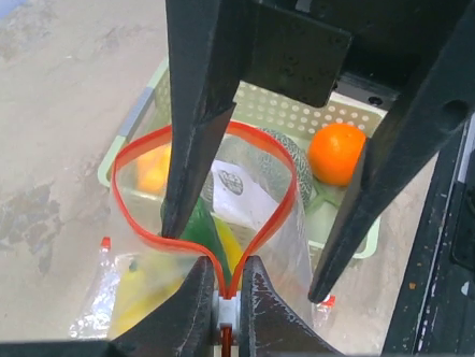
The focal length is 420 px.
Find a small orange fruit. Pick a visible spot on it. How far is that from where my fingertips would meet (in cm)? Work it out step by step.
Where the fingertips would meet: at (231, 265), depth ~ 14.8 cm
Small orange fruit: at (336, 145), depth ~ 50.4 cm
Ahead = object depth - fingertip depth = 50.4 - 14.8 = 35.6 cm
Right of the fingertips ~ 10.7 cm
Down from the fingertips ~ -8.4 cm
Total distance = sqrt(ahead**2 + right**2 + down**2) = sqrt(35.6**2 + 10.7**2 + (-8.4)**2) = 38.1 cm
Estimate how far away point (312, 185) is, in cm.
54.1
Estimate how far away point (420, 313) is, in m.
0.477
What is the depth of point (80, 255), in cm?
46.7
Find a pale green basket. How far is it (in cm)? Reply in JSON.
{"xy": [262, 108], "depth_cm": 57.7}
